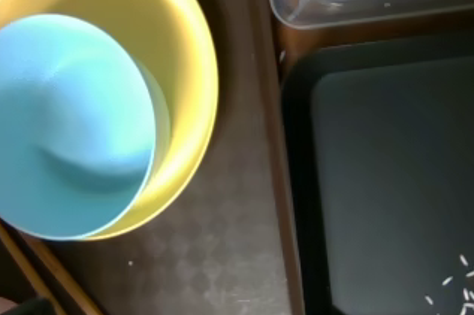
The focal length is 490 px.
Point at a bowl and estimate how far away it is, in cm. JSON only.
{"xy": [53, 106], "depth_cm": 30.4}
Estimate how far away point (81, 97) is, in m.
0.300
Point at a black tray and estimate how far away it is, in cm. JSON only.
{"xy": [411, 112], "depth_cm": 27.1}
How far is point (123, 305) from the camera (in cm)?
31.6
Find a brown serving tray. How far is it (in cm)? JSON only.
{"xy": [189, 278], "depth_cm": 30.6}
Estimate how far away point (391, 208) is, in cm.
27.9
